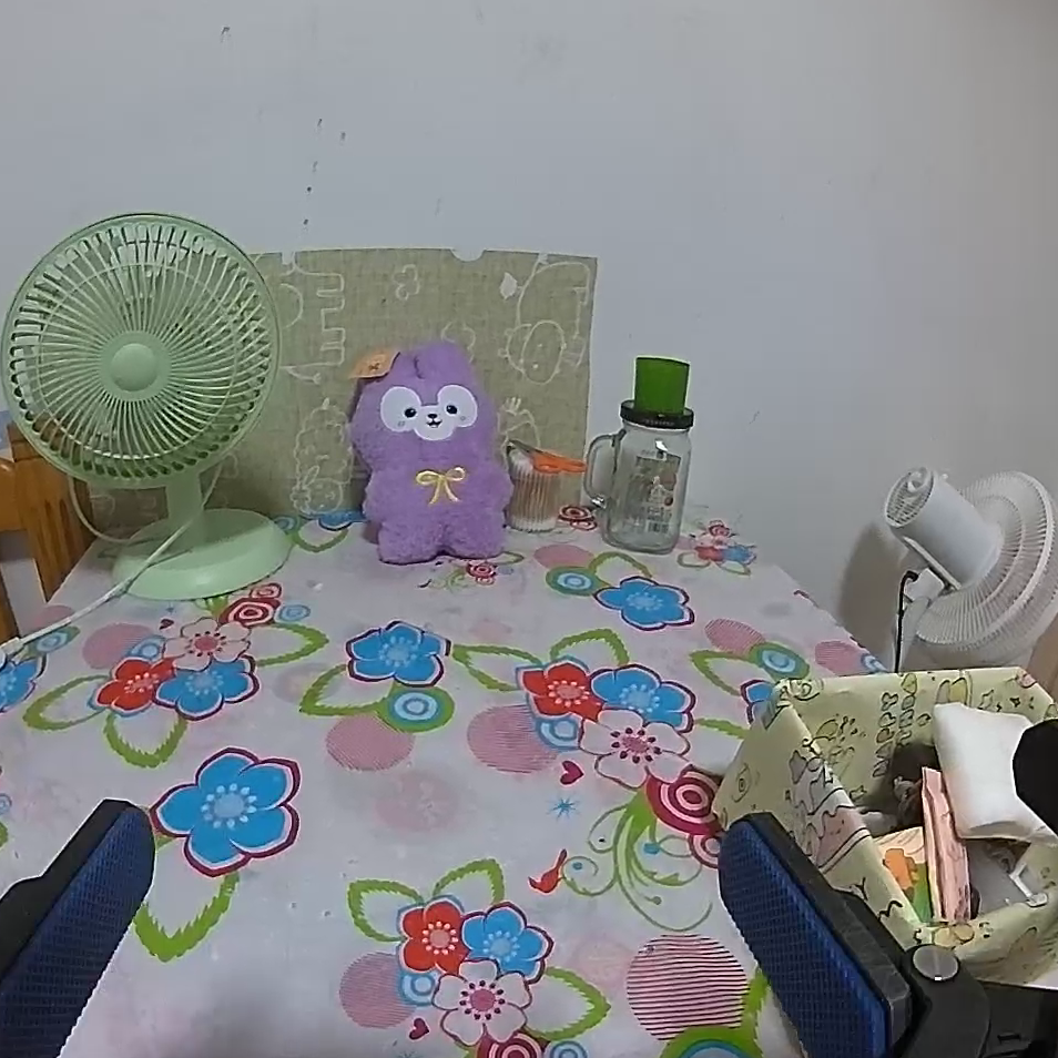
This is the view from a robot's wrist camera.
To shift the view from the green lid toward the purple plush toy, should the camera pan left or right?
left

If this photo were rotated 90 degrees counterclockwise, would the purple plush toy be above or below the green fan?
above

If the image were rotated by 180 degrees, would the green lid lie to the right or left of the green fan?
left

